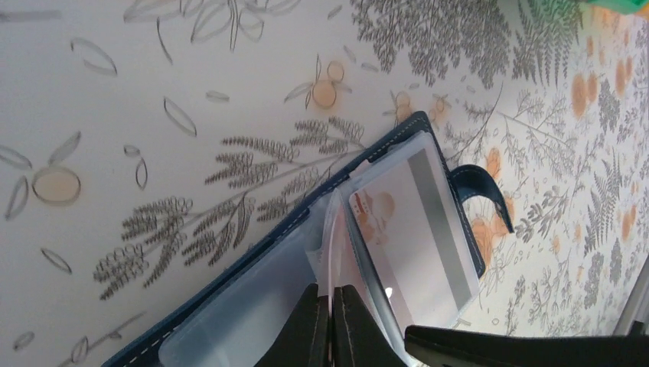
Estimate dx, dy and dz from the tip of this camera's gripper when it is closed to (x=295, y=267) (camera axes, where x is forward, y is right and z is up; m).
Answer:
(0.028, -0.013, 0.003)

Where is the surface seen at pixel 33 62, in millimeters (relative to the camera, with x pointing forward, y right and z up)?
(78, -69, 28)

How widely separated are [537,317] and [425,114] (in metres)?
0.217

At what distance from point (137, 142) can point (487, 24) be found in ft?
0.679

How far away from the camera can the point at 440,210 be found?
0.166 metres

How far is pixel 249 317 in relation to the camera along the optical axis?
113 mm

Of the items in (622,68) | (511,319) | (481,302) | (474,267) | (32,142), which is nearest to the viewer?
(32,142)

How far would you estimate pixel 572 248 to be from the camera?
314 mm

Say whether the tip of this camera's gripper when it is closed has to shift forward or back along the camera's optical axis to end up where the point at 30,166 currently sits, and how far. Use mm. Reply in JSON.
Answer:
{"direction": "back", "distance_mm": 17}

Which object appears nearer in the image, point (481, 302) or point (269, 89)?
point (269, 89)

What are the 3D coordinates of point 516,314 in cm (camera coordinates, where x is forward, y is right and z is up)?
(24.4, 14.2, -9.8)

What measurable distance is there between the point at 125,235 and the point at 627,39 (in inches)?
22.06

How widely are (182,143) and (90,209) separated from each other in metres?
0.029

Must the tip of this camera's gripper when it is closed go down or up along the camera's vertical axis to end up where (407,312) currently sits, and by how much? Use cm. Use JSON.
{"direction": "down", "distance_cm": 2.6}

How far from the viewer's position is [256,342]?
115 millimetres

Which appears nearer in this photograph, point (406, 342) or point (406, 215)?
point (406, 342)

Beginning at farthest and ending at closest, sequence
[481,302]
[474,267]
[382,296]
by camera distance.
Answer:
[481,302], [474,267], [382,296]

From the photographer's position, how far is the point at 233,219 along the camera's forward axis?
10.9 centimetres

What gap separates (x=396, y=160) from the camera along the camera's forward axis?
0.489 feet

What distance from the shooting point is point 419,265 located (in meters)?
0.157

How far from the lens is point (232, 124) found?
0.107 meters

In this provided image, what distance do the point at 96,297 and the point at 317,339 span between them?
6.3 centimetres

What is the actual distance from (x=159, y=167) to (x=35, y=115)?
0.030m

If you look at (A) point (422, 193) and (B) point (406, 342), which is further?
(A) point (422, 193)

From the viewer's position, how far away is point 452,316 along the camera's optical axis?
0.174 m

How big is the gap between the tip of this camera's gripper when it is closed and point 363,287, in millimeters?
46

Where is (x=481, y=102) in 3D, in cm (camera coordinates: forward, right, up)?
(20.0, 9.4, 4.9)
